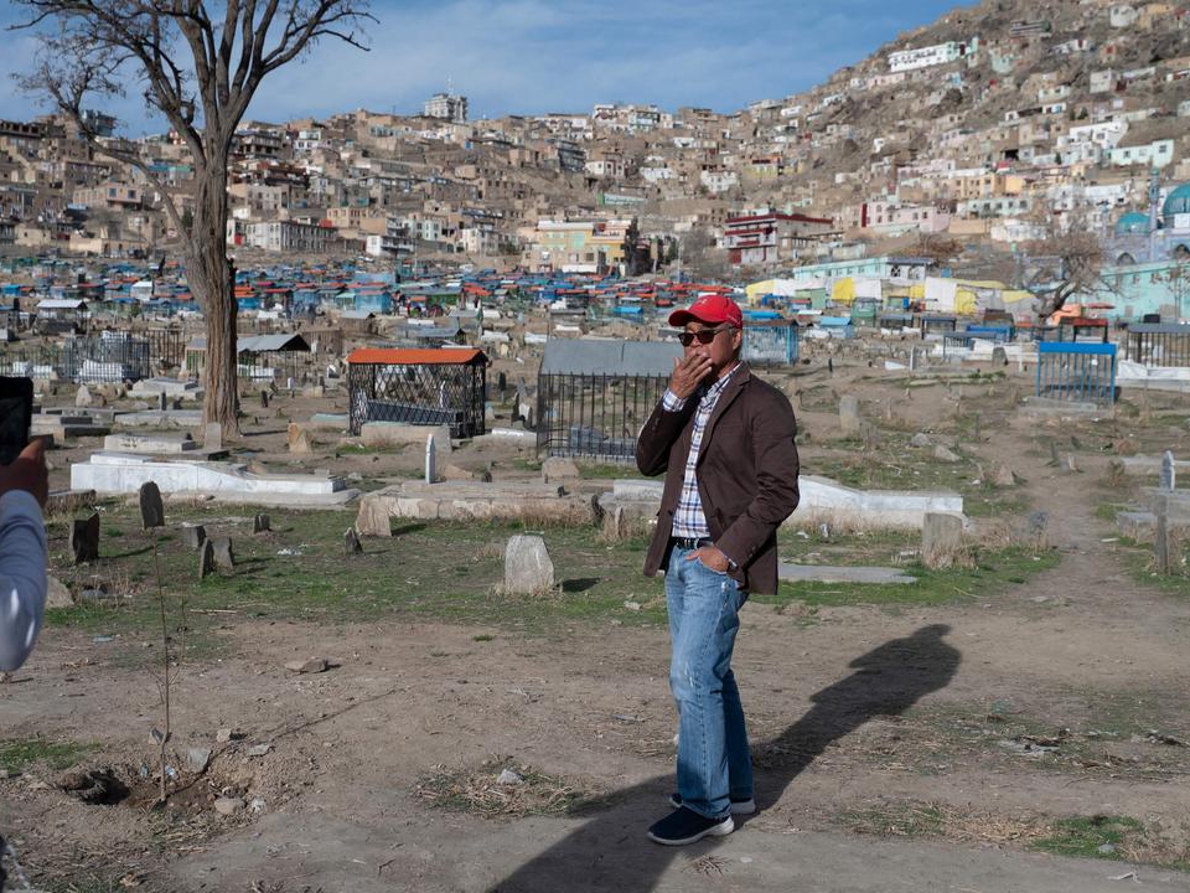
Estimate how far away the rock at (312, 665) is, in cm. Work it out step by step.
Edge pixels: (286, 669), (339, 663)
Physical size ≈ 28.3 cm
Size in the image = √((339 − 286)² + (669 − 663)²) = 53 px
Focal length ≈ 1280 px
Depth = focal length × physical size ÷ size in the image = 1280 × 28.3 ÷ 53 = 683.5 cm
